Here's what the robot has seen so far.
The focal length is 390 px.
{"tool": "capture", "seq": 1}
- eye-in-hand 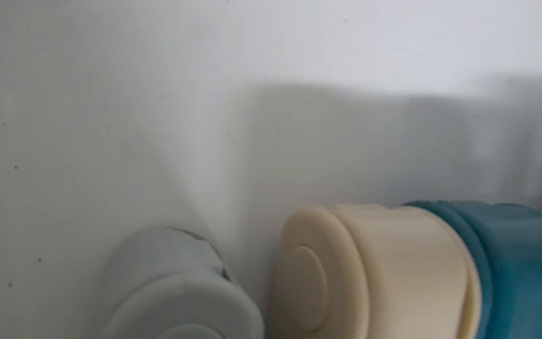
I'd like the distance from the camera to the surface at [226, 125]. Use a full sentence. The distance from the camera to the surface at [226, 125] comes out to 0.084 metres.
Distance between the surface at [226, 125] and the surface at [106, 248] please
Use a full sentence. The surface at [226, 125] and the surface at [106, 248] are 0.036 metres apart.
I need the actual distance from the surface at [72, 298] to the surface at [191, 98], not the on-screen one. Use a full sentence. Going straight from the surface at [72, 298] to the surface at [191, 98] covers 0.049 metres.
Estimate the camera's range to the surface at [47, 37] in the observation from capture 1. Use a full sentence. The distance from the camera to the surface at [47, 37] in the observation from capture 1 comes out to 0.066 metres.
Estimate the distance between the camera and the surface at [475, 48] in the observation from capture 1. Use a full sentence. The scene depth at the surface at [475, 48] in the observation from capture 1 is 0.104 metres.
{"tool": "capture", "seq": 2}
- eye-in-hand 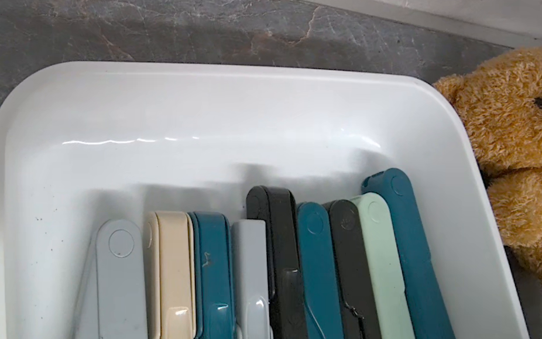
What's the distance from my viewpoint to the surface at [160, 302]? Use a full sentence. By my estimate, the surface at [160, 302] is 0.227 metres from the camera.
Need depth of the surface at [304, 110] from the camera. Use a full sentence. The z-distance from the camera to the surface at [304, 110] is 0.328 metres.
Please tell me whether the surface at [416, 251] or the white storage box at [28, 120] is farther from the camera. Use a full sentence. Of the pair the surface at [416, 251] and the white storage box at [28, 120], the one farther out is the surface at [416, 251].
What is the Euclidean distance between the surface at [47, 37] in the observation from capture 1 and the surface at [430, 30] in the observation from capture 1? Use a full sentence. distance from the surface at [47, 37] in the observation from capture 1 to the surface at [430, 30] in the observation from capture 1 is roughly 0.080 metres
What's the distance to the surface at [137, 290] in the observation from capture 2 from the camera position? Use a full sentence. In camera coordinates, the surface at [137, 290] in the observation from capture 2 has a depth of 0.225 metres.
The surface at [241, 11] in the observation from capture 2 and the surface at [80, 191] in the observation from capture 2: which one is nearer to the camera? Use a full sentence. Between the surface at [241, 11] in the observation from capture 2 and the surface at [80, 191] in the observation from capture 2, the lens is nearest to the surface at [80, 191] in the observation from capture 2.
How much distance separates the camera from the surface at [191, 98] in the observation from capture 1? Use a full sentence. The surface at [191, 98] in the observation from capture 1 is at a depth of 0.080 metres.
